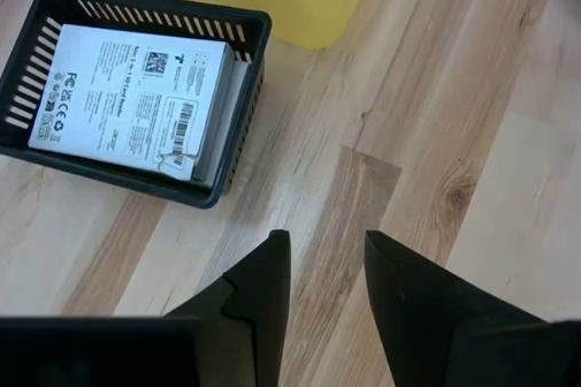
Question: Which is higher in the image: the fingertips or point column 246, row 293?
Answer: the fingertips

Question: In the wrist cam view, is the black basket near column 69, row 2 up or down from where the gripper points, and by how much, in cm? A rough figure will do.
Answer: up 8 centimeters

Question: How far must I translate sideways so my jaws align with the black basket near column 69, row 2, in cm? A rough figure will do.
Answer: left 16 centimeters

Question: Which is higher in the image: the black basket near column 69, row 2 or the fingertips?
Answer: the black basket near column 69, row 2

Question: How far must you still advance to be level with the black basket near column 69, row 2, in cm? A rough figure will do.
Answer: ~17 centimeters

